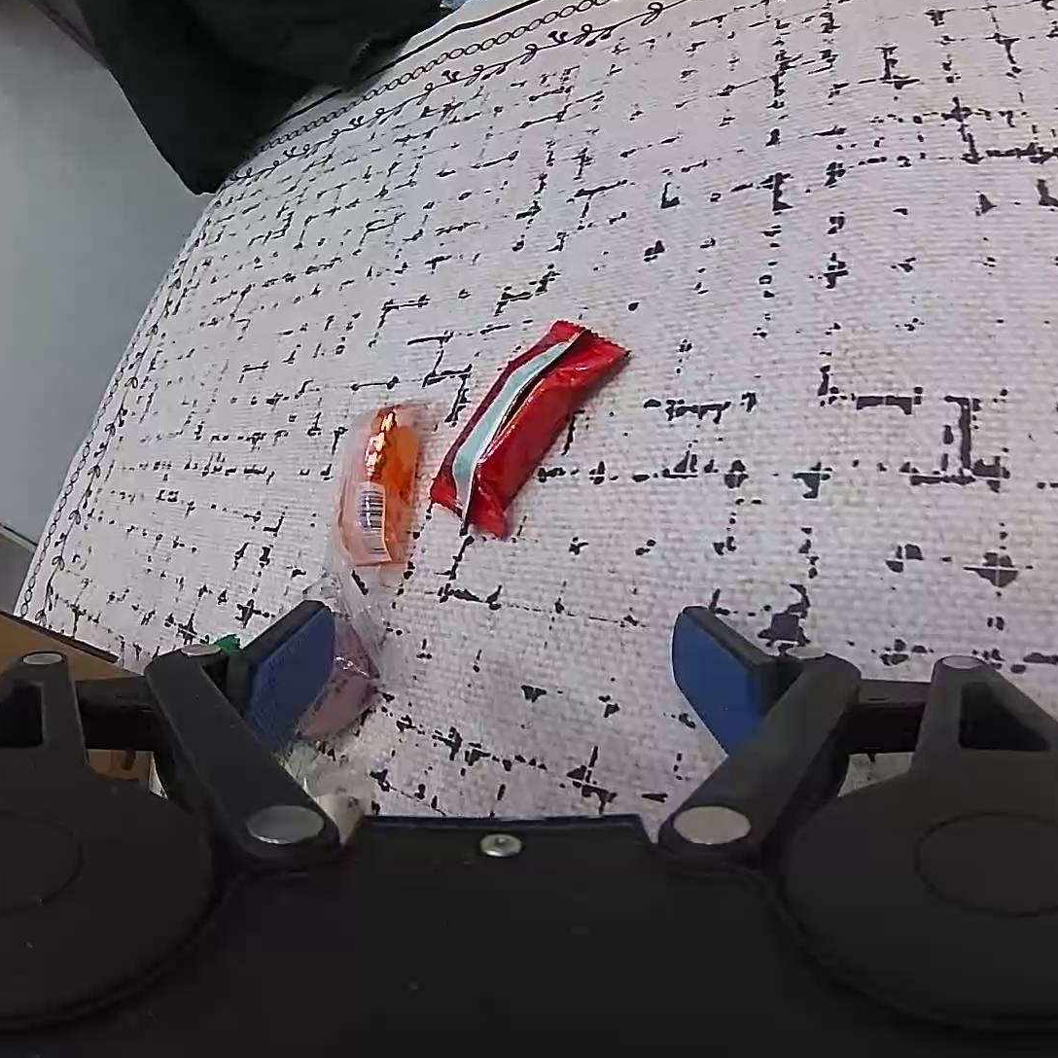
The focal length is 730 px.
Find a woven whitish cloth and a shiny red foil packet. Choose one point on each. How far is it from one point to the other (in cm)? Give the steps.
Woven whitish cloth: at (865, 166), depth ≈ 18.7 cm
Shiny red foil packet: at (552, 377), depth ≈ 21.0 cm
Difference in the image plane ≈ 11.4 cm
Depth difference = 21.0 - 18.7 = 2.3 cm
Distance = √(difference in the image plane² + depth difference²) = √(11.4² + 2.3²) = 11.6 cm
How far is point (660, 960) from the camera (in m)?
0.042
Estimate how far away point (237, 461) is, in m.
0.339
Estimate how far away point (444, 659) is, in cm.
20.0
